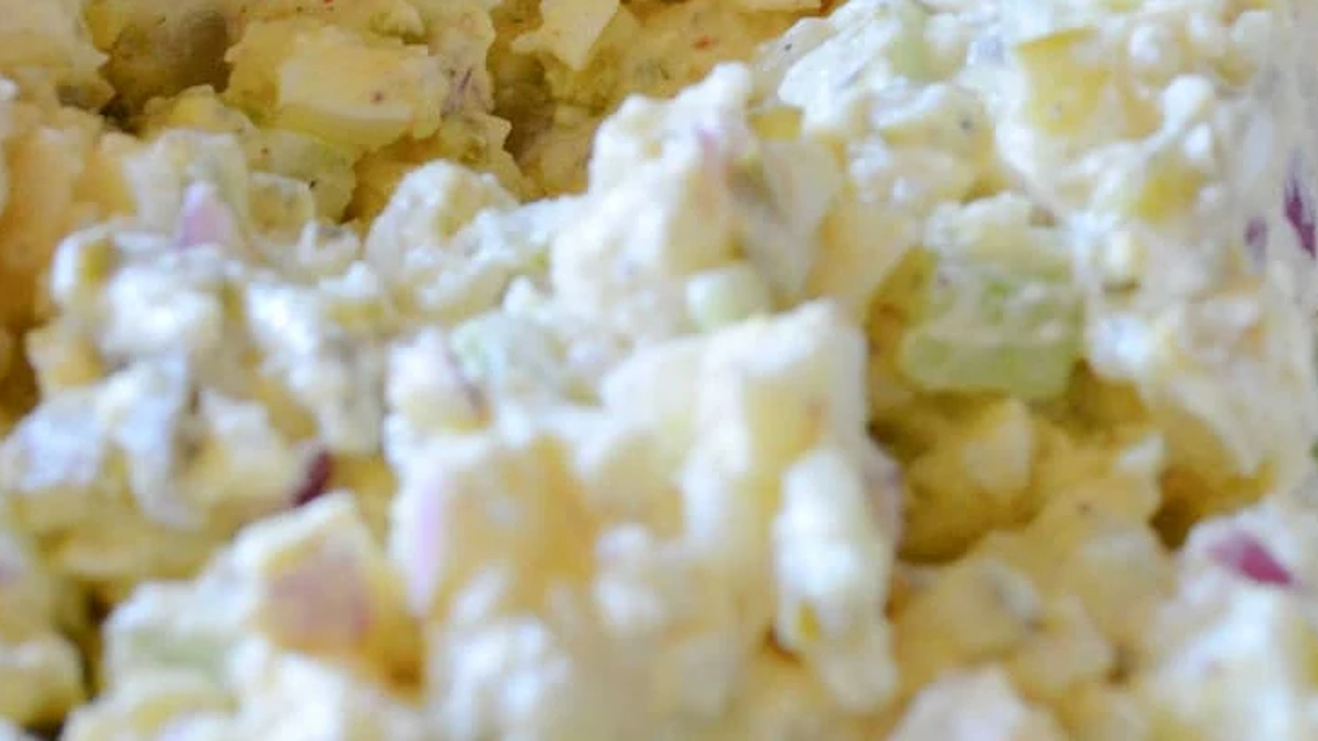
Give me the range from the camera to the diced celery piece at pixel (993, 332). Roughly is fine.
=> 18 centimetres
How far does the surface at (73, 328) lie from the point of view of this shot? Roughly is fine.
=> 18 centimetres
Work out how far the surface at (790, 541) is from the camera's viewpoint. Roughly is fine.
=> 16 centimetres
Estimate the distance between the camera and the surface at (330, 461). Roughly is fine.
=> 18 centimetres
